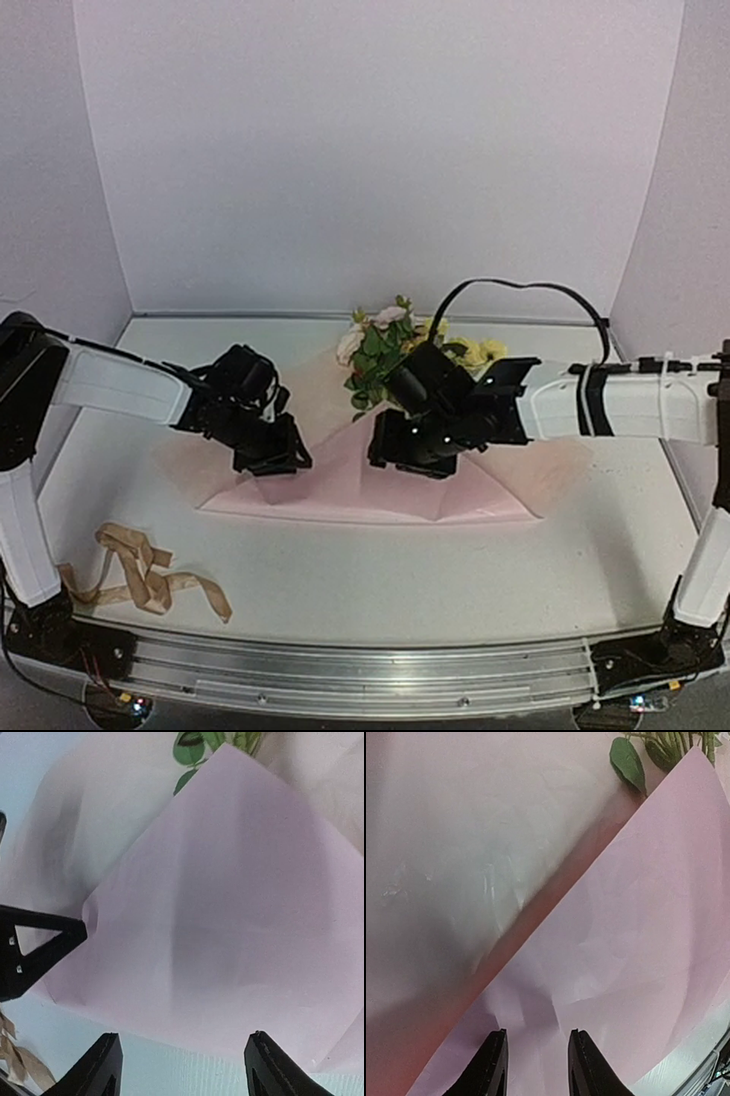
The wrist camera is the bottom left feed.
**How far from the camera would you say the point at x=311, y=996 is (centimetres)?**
approximately 16.5 cm

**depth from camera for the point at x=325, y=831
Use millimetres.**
approximately 163 mm

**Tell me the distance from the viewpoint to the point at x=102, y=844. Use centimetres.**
approximately 24.5 cm

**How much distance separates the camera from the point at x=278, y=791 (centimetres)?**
approximately 17.1 cm

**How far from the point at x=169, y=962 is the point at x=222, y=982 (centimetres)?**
approximately 4.5 cm

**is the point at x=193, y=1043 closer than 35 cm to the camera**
yes

